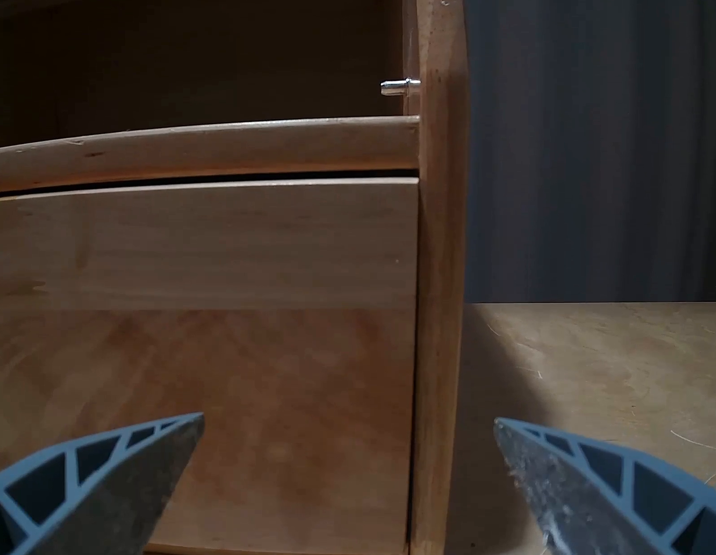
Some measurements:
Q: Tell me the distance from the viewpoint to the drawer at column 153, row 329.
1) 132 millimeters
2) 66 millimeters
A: 1
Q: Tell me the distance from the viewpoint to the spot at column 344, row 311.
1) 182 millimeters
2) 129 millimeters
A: 2
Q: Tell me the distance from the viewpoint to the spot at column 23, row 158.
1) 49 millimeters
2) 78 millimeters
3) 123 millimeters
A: 3
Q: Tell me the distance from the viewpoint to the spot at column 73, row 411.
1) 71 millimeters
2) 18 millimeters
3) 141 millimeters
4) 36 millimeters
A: 3
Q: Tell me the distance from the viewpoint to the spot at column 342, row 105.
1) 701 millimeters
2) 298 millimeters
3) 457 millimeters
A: 3
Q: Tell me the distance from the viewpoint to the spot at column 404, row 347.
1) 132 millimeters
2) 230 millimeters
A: 1
